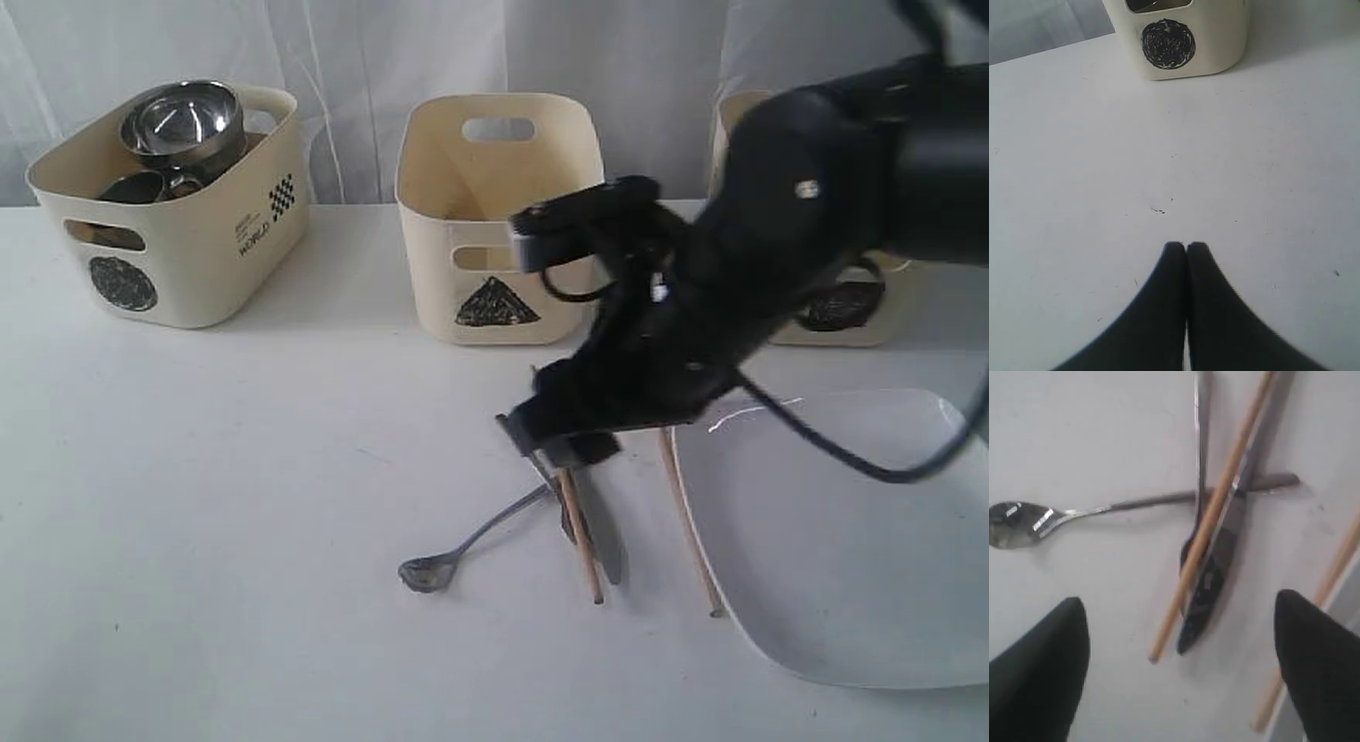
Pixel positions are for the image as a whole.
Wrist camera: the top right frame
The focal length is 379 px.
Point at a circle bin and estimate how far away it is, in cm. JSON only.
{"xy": [1182, 39], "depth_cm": 45.0}
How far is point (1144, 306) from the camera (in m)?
0.080
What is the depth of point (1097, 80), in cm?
55.5
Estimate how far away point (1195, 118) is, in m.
0.422
